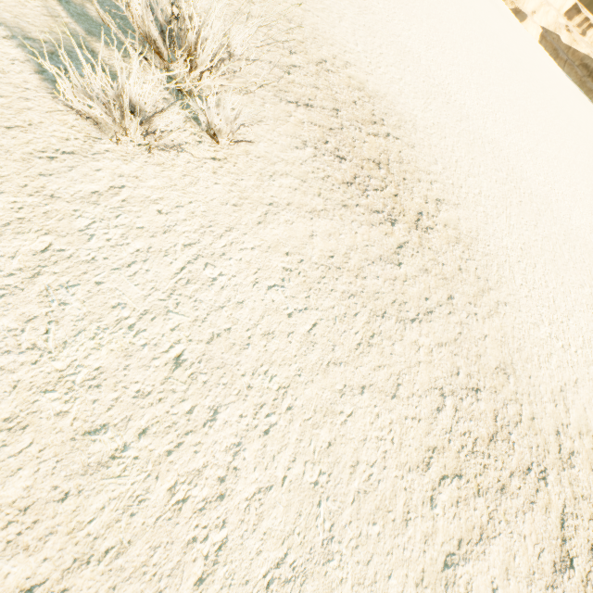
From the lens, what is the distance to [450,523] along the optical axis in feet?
8.70

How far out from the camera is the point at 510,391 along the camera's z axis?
13.0ft

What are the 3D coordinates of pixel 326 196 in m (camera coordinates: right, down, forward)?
(0.40, -1.31, 3.91)

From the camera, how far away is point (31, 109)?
2465mm

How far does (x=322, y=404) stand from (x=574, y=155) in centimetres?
2358

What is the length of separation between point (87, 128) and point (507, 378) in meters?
5.61

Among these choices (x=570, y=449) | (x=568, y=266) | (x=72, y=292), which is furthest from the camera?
(x=568, y=266)

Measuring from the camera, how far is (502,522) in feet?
9.64

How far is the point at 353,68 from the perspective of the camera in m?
6.43

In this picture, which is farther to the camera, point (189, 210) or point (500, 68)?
point (500, 68)

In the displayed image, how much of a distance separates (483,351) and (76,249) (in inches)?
186

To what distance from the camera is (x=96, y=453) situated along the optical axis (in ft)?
5.67

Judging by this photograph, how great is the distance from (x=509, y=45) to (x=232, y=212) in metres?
42.5

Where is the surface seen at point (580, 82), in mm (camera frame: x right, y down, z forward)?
(60821, -45740, 63500)

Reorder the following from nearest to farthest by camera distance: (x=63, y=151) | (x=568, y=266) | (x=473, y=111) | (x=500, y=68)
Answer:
(x=63, y=151)
(x=568, y=266)
(x=473, y=111)
(x=500, y=68)

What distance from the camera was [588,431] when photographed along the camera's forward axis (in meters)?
4.49

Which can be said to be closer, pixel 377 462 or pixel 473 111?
pixel 377 462

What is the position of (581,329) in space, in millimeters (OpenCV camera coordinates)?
(5889, 680, 6129)

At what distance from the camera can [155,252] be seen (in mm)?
2438

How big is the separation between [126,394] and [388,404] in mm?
2271

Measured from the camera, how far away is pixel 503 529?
2904mm

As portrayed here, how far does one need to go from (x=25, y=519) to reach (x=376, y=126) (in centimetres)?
670

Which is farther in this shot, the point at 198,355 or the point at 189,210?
the point at 189,210
